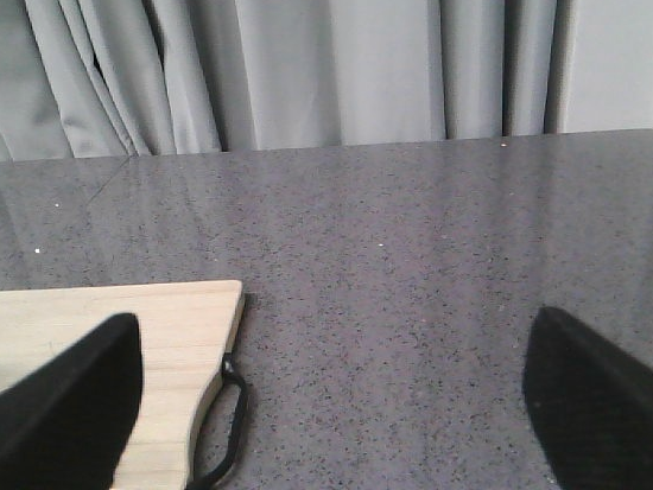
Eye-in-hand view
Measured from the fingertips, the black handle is 30.0 centimeters away.
